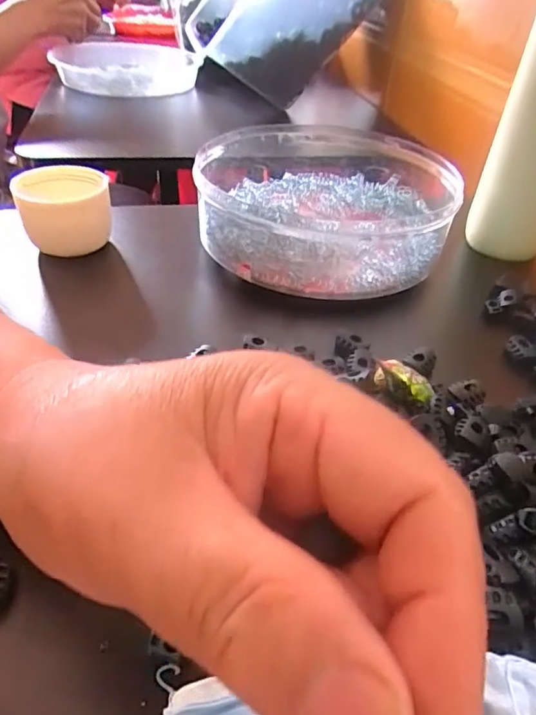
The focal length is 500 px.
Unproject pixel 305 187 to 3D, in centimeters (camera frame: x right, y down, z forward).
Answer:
(3.4, -15.2, 44.7)

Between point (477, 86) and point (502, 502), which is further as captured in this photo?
point (477, 86)

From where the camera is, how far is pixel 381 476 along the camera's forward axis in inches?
3.42

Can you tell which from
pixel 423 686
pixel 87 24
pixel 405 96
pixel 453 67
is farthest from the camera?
pixel 87 24

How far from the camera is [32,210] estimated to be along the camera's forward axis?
0.344m

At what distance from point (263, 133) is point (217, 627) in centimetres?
42.3

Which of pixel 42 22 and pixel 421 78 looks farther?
pixel 42 22

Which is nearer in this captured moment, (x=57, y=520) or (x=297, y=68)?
(x=57, y=520)

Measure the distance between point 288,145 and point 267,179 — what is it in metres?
0.037

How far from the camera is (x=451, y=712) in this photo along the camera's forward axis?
0.235 ft

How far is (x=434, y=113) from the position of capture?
64.9cm

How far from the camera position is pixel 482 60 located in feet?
1.862

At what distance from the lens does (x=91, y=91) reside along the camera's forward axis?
2.486ft

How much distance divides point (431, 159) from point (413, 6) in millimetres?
300

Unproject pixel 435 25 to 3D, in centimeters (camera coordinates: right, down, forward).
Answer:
(19.5, -38.7, 58.5)

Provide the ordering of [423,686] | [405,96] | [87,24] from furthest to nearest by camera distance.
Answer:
[87,24]
[405,96]
[423,686]

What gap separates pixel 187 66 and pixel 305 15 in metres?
0.219

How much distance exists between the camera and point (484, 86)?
607mm

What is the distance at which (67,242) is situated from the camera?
1.204 feet

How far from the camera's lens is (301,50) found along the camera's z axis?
56.4 cm

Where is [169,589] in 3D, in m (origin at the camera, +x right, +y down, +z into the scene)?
(-0.016, 0.037, 0.080)

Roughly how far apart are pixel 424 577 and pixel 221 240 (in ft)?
0.999

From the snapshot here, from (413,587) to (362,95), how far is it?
77.1cm
